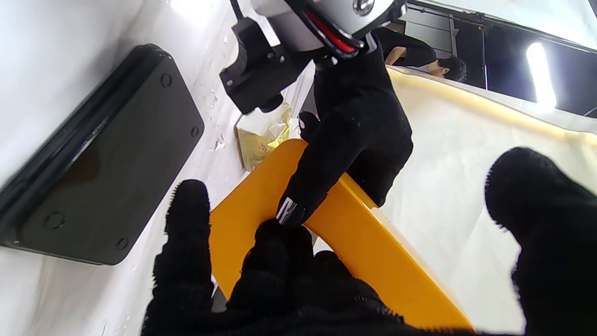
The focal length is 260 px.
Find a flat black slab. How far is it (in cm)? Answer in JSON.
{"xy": [93, 158], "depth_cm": 16.3}
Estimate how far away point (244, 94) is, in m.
0.144
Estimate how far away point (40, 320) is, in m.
0.181
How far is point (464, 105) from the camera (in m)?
0.984
